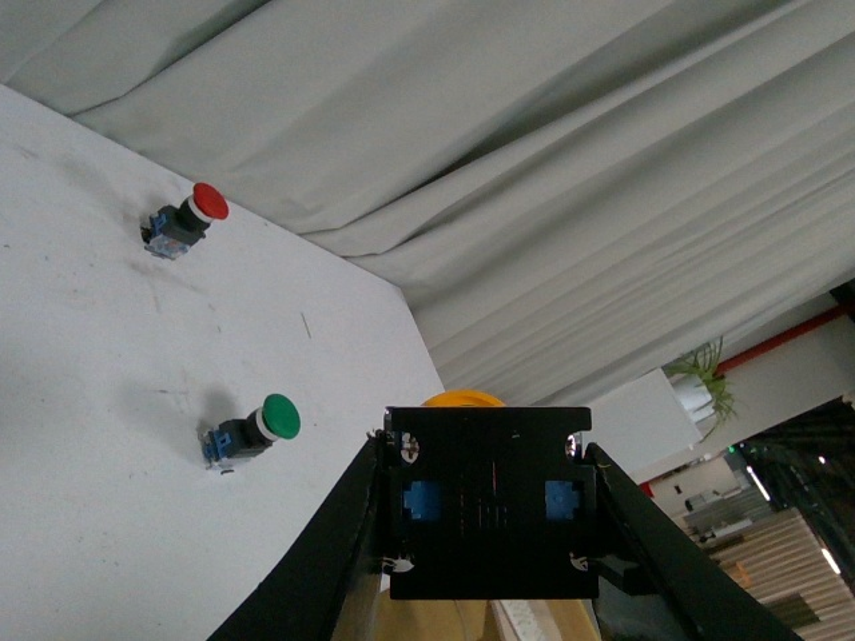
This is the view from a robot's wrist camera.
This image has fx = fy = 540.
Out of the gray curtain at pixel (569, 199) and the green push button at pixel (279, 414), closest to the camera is the green push button.
